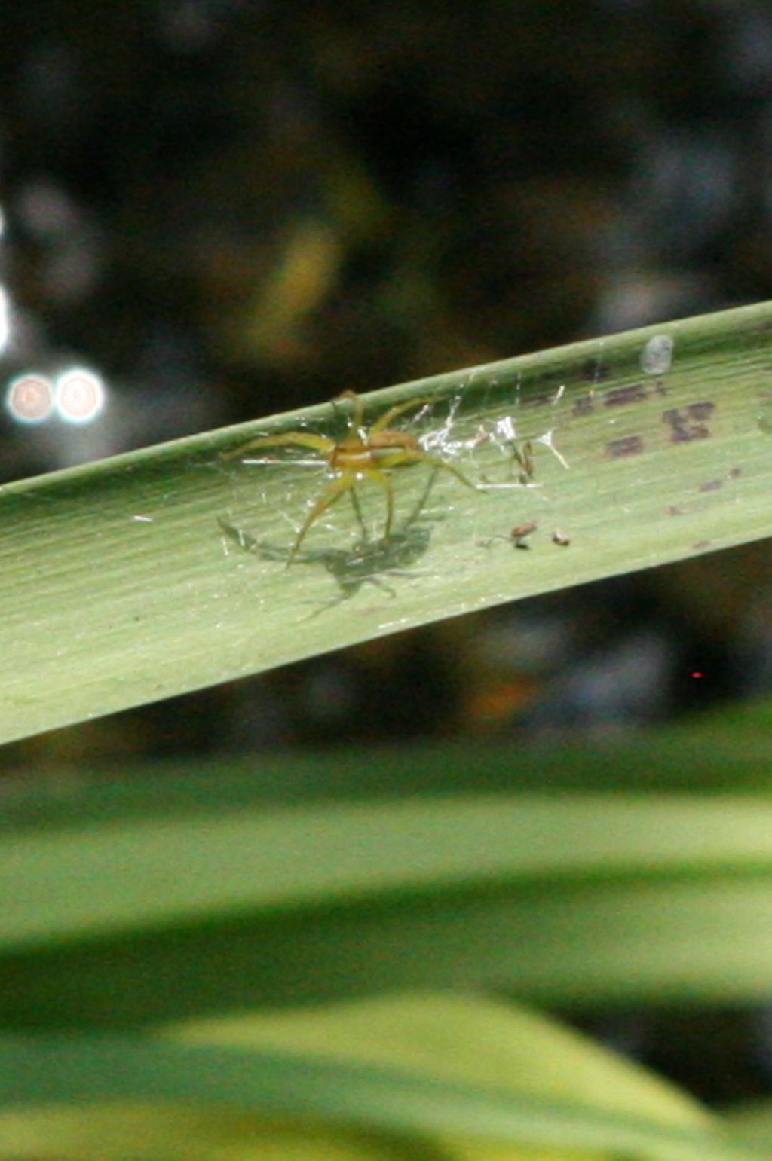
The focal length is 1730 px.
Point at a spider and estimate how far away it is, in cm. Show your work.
Pixel: (358, 459)
Endpoints: (228, 456), (448, 463)
Span in pixels = √((448 − 228)² + (463 − 456)²) = 220 px
Actual span ≈ 1.9 cm
Depth = focal length × actual span / span in pixels = 1730 × 1.9 / 220 = 14.9 cm
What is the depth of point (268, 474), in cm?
14.4
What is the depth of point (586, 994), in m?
0.133
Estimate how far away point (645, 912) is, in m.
0.134
